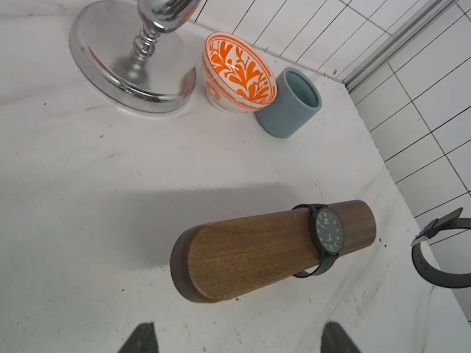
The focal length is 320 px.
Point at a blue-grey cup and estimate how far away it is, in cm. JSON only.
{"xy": [296, 104], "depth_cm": 42.9}
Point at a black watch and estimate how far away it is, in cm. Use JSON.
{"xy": [325, 223], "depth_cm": 29.5}
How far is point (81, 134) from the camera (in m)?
0.295
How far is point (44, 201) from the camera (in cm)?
24.7
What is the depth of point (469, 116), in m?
0.631
